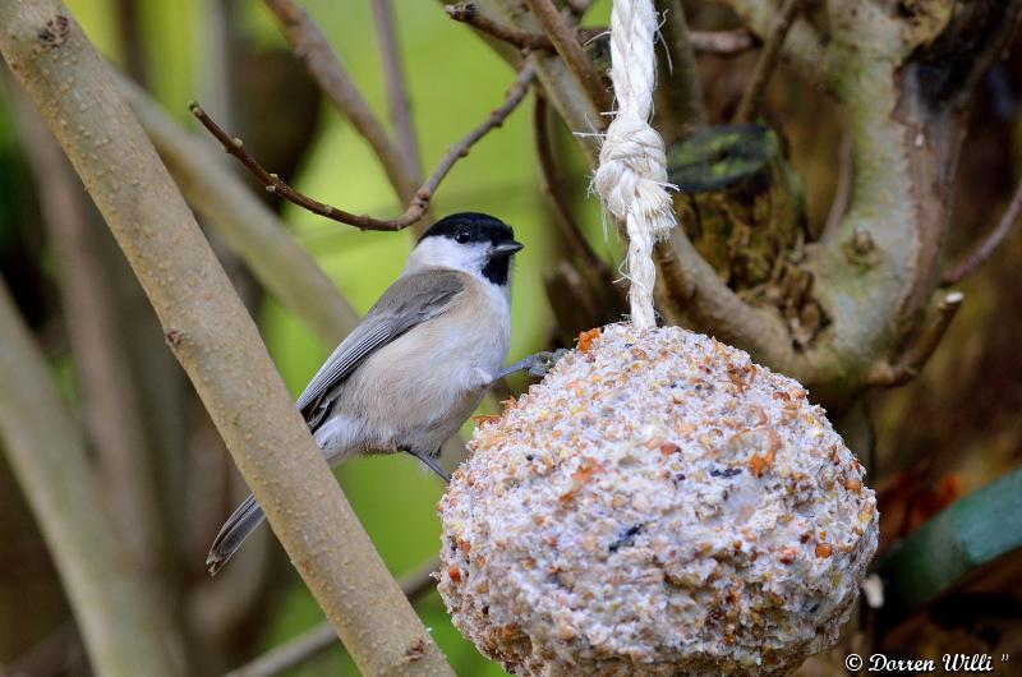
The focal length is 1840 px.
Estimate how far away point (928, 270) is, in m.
0.442
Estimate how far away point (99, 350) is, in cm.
64.5
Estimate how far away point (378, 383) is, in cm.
47.0
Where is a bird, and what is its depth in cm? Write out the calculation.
Pixel: (413, 358)
Edge pixels: (213, 572), (515, 240)
Span in pixels = √((515 - 213)² + (572 - 240)²) = 449 px
Actual span ≈ 11.6 cm
Depth = focal length · actual span / span in pixels = 1840 · 11.6 / 449 = 47.5 cm
